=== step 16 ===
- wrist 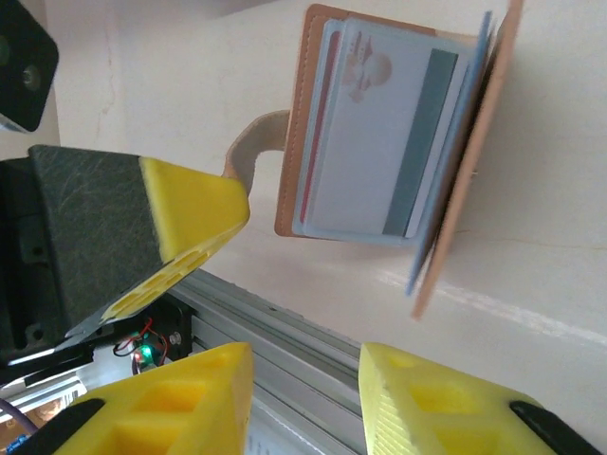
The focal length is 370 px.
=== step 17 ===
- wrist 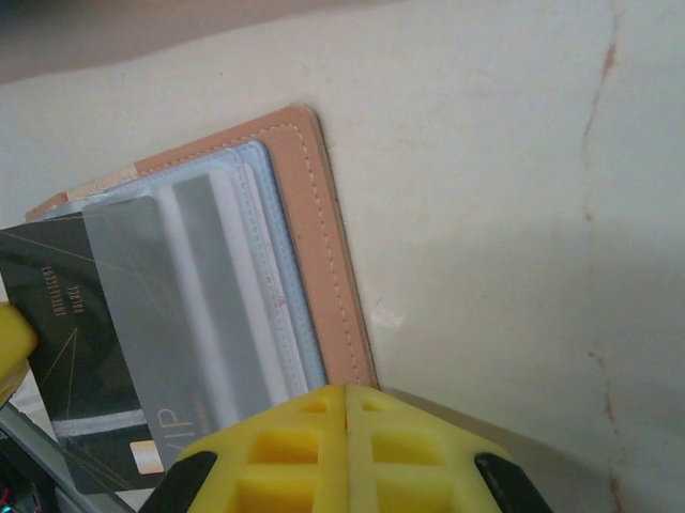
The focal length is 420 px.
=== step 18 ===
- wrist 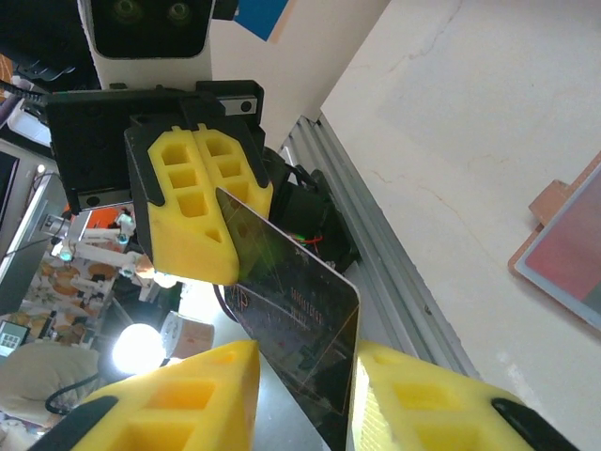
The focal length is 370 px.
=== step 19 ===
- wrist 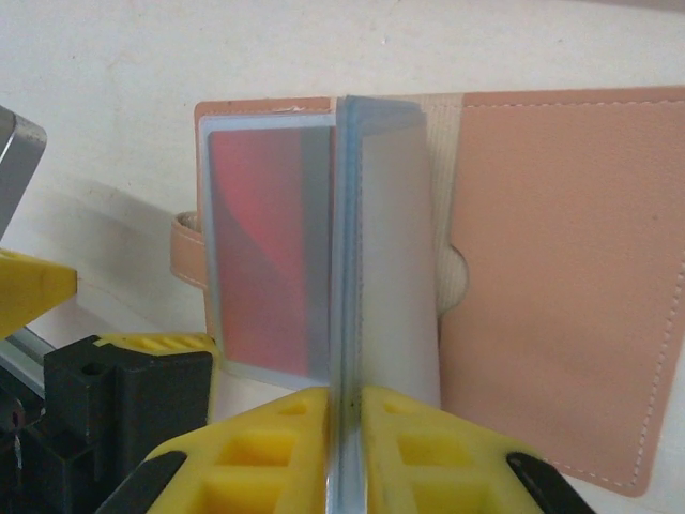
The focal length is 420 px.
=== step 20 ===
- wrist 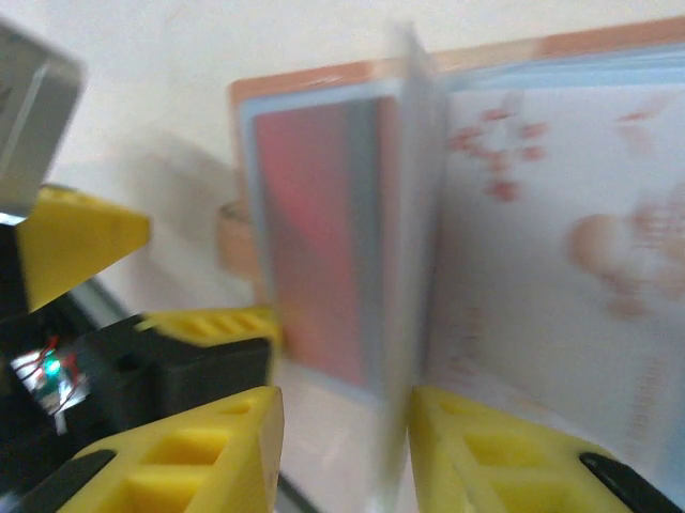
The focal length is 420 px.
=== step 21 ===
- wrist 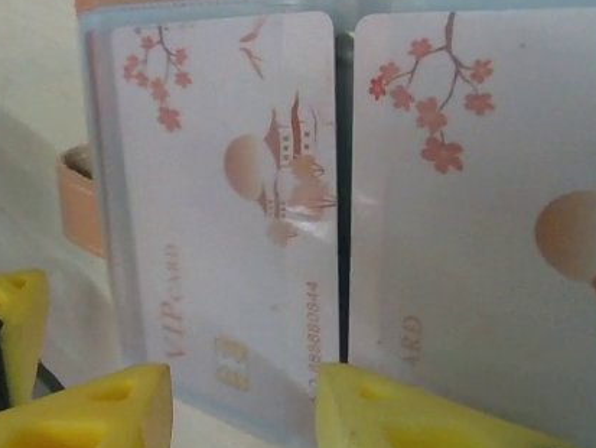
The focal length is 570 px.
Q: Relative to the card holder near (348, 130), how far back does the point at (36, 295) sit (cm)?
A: 4.6
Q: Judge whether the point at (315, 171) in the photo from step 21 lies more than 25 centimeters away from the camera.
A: no
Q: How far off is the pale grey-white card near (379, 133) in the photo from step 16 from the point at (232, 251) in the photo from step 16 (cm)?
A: 18.3
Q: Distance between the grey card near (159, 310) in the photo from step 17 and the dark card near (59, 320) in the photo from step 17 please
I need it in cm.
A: 3.3
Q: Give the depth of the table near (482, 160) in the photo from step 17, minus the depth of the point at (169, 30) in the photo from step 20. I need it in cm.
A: -9.3
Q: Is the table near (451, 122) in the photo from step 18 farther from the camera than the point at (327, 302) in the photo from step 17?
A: yes
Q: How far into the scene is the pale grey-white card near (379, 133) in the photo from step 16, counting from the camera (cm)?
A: 16.0
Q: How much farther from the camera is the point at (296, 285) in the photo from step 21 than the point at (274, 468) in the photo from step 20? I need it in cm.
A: 3.6
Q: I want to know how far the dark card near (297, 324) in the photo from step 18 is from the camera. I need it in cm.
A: 10.3
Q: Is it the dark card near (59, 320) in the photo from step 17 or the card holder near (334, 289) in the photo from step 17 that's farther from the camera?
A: dark card
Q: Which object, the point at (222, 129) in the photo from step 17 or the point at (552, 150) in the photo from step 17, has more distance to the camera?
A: point at (222, 129) in the photo from step 17
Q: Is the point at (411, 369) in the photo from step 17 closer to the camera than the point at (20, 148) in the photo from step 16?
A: yes
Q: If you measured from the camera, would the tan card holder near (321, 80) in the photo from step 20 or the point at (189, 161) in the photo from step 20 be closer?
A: tan card holder near (321, 80) in the photo from step 20
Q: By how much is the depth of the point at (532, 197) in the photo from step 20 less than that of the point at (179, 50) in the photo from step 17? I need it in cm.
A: 2.1
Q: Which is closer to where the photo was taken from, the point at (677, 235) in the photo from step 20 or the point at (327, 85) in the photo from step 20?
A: point at (677, 235) in the photo from step 20
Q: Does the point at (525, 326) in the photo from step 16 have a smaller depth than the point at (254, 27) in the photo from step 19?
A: no
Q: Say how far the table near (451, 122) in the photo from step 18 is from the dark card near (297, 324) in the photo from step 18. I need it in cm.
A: 30.8
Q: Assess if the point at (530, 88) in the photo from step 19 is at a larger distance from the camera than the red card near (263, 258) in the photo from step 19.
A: no
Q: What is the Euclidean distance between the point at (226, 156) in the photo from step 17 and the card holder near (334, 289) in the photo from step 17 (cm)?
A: 4.0
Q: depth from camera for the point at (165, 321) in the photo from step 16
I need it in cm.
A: 39.0
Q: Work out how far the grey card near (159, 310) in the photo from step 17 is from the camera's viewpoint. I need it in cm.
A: 11.3
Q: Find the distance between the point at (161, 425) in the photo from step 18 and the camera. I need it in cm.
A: 5.8
